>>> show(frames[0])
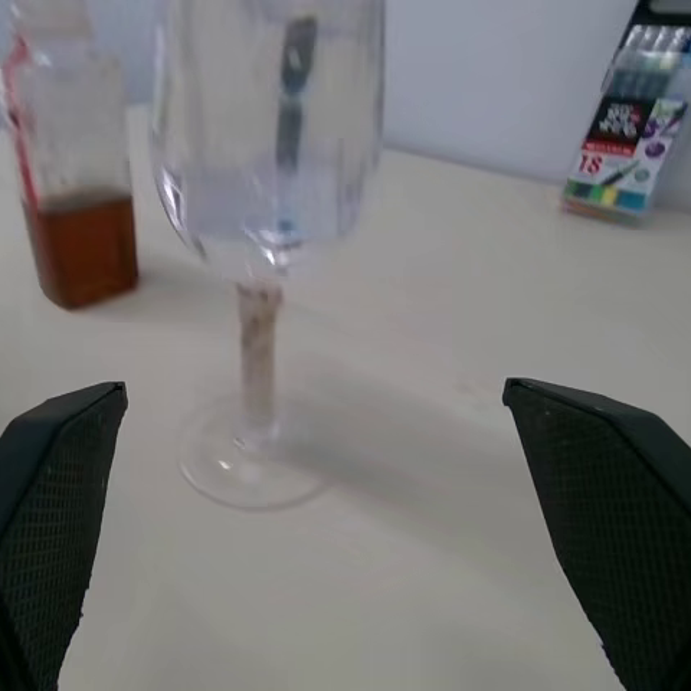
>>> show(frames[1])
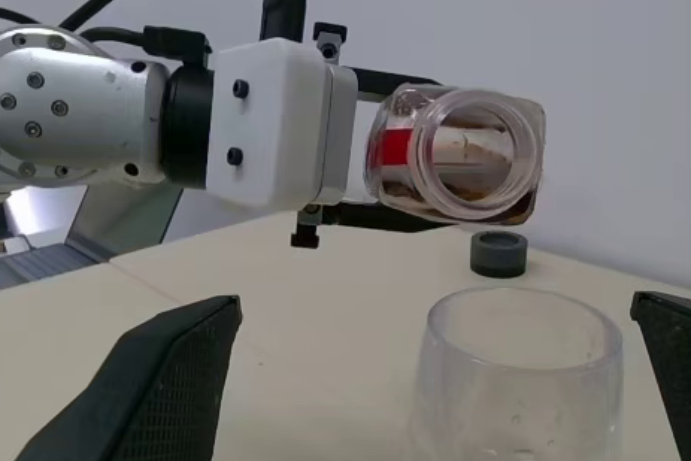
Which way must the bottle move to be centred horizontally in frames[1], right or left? Left
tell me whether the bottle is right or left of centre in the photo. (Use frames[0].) Left
